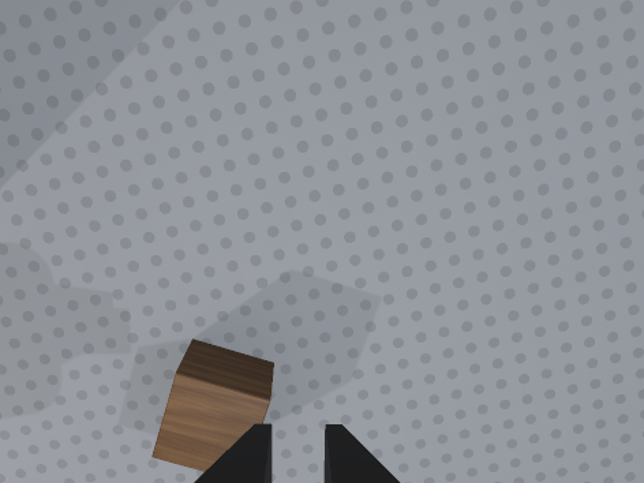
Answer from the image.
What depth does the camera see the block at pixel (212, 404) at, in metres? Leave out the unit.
0.233

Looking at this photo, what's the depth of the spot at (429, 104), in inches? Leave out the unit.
10.0

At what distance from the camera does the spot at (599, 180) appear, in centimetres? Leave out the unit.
26.3

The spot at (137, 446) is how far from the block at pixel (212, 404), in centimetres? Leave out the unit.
7.4

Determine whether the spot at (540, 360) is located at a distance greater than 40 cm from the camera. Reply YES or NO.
NO

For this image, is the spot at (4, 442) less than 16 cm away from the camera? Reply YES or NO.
NO

